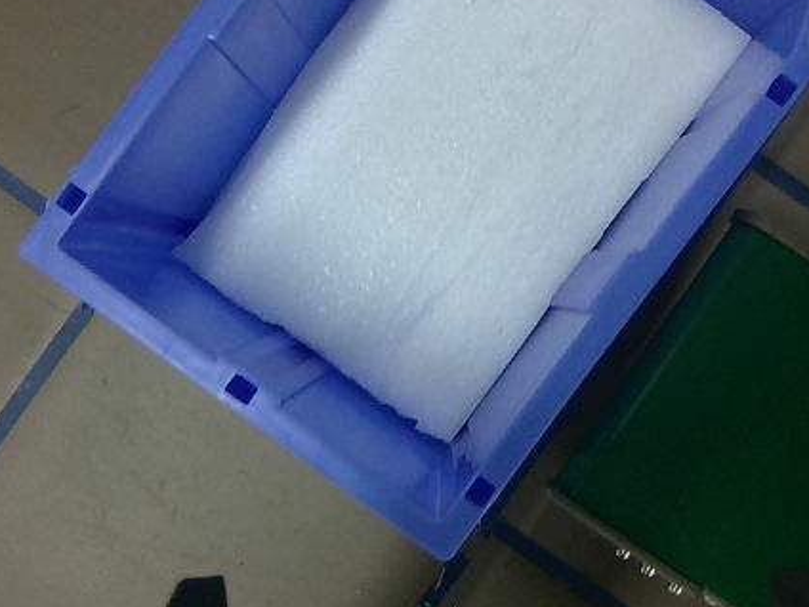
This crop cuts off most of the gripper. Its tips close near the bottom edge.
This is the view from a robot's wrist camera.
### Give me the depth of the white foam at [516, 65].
437 mm.

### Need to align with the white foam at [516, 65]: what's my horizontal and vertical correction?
Right 32 mm, up 130 mm.

